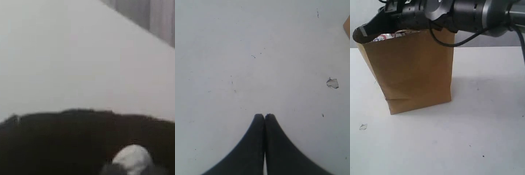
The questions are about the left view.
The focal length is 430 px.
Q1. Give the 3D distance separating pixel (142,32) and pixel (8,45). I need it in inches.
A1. Roughly 8.3 inches in a straight line.

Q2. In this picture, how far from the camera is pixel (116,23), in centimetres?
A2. Estimated at 71.1 centimetres.

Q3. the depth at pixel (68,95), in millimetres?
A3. The camera is 579 millimetres from pixel (68,95).

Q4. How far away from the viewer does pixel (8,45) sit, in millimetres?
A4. Close to 671 millimetres.

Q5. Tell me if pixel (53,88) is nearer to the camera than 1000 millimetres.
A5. Yes

